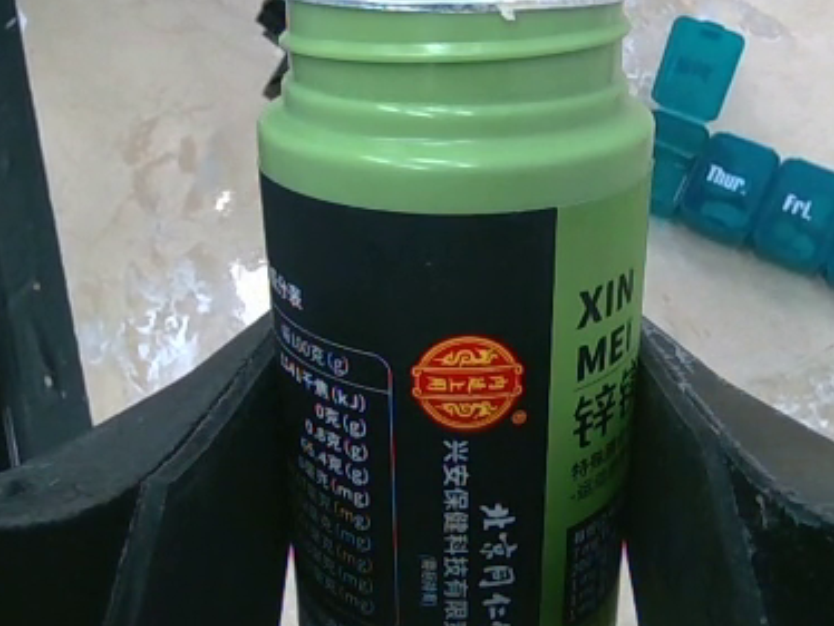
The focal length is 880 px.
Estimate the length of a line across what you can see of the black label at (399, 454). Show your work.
Physical span ≈ 3.2 cm
Opposite edges: (290, 451), (544, 459)
Span in pixels = √((544 - 290)² + (459 - 451)²) = 254 px
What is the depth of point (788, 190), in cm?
33.5
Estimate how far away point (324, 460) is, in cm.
10.7
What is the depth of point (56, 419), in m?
0.362
